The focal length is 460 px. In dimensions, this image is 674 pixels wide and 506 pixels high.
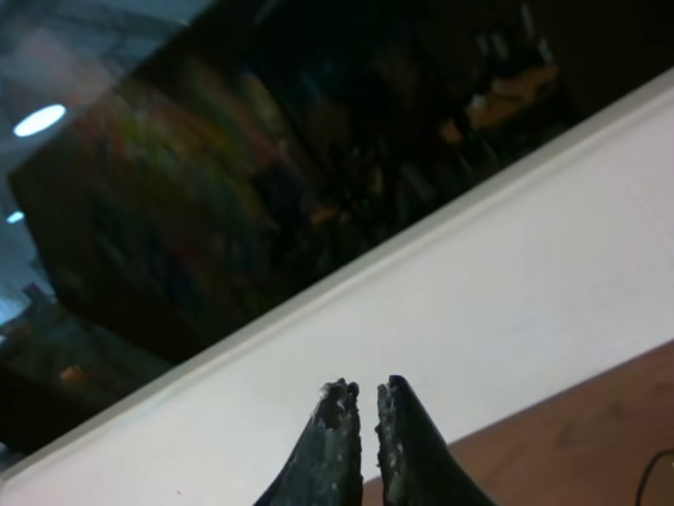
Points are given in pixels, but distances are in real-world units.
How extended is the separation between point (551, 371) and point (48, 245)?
90.6cm

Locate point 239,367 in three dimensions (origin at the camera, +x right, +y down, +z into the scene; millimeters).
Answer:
(-168, 198, 795)

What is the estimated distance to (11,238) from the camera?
0.825 meters

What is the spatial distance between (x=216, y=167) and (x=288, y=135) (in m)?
0.134

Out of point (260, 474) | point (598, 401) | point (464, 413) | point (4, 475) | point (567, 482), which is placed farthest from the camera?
point (4, 475)

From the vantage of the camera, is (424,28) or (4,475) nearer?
(424,28)

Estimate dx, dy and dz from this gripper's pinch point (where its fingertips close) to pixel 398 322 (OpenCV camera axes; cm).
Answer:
(9.8, 7.9, 65.0)

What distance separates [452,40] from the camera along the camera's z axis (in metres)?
0.687

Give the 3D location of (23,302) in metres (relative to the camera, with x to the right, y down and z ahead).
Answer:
(-0.583, 0.093, 0.861)

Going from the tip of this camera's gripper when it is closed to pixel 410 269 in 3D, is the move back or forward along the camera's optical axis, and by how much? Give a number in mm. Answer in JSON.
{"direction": "forward", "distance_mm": 618}

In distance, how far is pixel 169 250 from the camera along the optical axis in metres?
0.818

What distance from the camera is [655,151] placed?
62.2 cm

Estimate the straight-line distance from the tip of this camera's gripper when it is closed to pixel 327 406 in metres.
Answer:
0.014

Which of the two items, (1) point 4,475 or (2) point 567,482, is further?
(1) point 4,475

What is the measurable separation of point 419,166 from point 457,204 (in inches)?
3.82

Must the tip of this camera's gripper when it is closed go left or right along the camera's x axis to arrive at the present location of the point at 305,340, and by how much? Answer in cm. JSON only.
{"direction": "left", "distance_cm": 5.5}

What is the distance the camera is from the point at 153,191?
31.12 inches

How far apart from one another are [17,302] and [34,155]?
0.925 ft

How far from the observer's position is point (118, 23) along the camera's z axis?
2.371 feet

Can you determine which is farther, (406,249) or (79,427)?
(79,427)

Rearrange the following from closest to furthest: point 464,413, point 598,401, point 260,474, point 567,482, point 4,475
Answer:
point 567,482
point 598,401
point 464,413
point 260,474
point 4,475

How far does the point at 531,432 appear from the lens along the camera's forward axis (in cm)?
74.5

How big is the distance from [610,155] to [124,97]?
756 millimetres

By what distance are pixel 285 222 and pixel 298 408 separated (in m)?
0.330

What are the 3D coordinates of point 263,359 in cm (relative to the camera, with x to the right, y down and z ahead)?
(-12.5, 18.2, 78.6)

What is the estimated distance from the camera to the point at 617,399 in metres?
0.700

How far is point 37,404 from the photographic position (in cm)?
93.2
